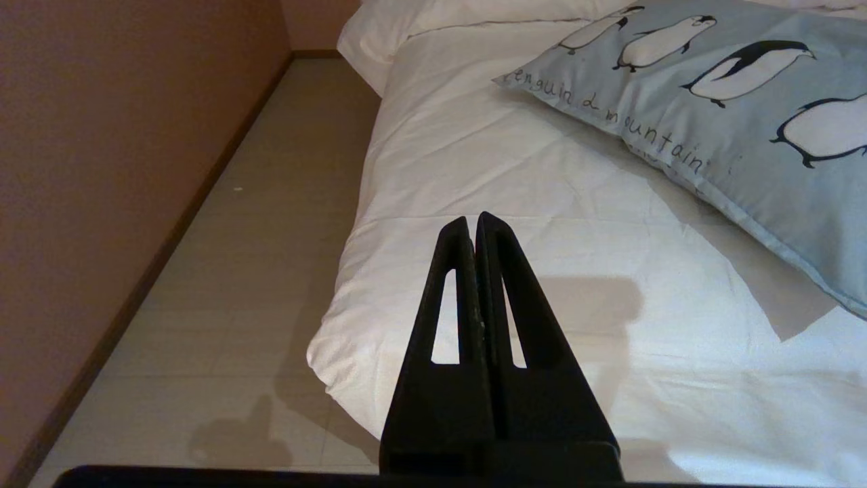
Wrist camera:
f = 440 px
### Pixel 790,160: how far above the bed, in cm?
9.8 centimeters

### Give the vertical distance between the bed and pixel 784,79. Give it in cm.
13.3 centimeters

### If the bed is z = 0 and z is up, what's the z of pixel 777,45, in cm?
14.8 centimeters

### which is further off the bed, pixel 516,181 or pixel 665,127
Pixel 665,127

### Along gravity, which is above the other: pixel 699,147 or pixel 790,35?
Pixel 790,35

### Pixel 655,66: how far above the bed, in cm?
11.5 centimeters

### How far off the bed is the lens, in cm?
34.2 centimeters

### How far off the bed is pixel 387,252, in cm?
0.0 centimeters

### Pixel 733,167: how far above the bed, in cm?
7.3 centimeters

